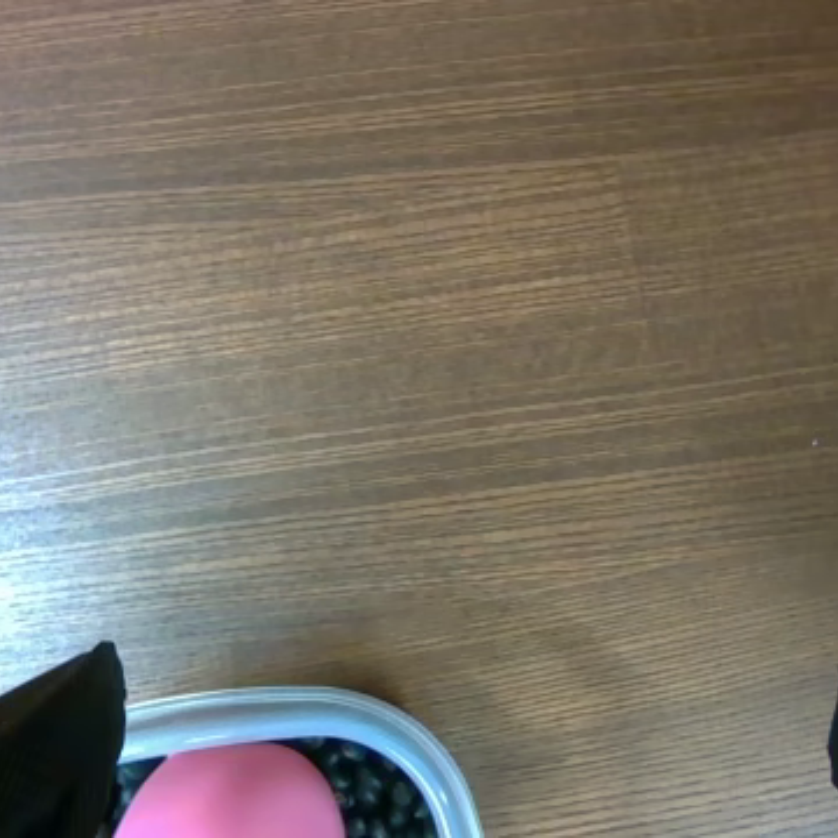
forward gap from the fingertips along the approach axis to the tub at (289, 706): 77 mm
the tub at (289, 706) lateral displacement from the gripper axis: 54 mm to the left
